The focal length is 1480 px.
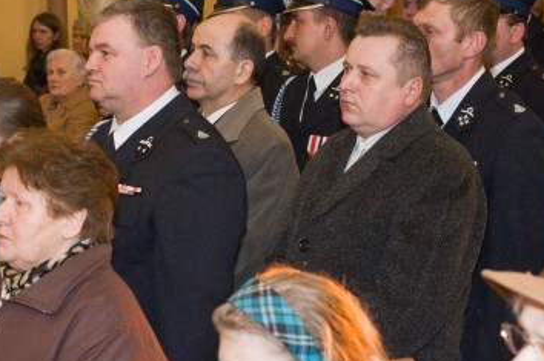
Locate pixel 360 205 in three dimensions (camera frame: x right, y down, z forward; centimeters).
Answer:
(22, 6, 375)

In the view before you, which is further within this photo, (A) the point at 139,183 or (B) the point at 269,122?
(B) the point at 269,122

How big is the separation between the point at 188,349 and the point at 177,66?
2.70 feet

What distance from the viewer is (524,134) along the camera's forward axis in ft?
13.8

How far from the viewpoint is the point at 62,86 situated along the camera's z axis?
25.7 feet

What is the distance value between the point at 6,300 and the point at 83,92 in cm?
496

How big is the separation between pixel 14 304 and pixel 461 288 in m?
1.28

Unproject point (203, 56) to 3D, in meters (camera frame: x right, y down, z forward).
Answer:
(-0.22, -0.40, 4.75)

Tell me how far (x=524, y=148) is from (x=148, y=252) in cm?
113

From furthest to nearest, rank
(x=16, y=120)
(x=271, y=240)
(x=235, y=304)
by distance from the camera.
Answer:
(x=271, y=240), (x=16, y=120), (x=235, y=304)

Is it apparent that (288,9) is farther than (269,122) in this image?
Yes

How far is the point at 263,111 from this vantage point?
471 centimetres

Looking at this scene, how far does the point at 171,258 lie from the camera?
3.71m

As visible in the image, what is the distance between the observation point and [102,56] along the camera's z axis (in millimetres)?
3988

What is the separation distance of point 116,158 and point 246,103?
34.0 inches

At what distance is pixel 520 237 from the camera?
4.12 metres

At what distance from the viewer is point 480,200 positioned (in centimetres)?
379

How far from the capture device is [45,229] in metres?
2.92

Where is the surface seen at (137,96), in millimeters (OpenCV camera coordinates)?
(-362, -228, 3996)

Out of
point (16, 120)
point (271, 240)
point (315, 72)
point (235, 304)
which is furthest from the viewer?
point (315, 72)

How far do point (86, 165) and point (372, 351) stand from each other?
2.65ft

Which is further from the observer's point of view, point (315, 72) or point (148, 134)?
point (315, 72)

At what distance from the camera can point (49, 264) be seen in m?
2.91
